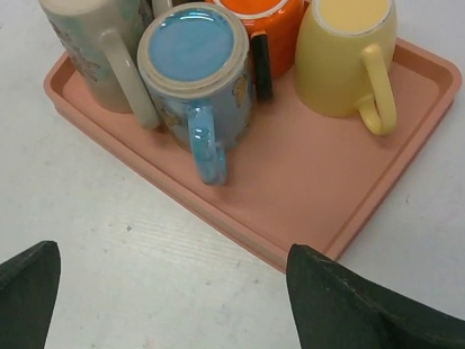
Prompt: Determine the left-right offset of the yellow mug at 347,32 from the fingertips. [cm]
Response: right 12.2 centimeters

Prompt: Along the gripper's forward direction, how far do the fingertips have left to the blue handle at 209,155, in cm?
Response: 15.5 centimeters

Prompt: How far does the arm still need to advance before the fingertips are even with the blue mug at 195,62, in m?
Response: 0.200 meters

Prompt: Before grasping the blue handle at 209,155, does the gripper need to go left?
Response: no

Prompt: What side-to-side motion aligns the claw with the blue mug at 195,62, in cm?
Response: right 1.3 centimeters

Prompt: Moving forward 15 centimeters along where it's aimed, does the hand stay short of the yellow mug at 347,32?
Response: yes

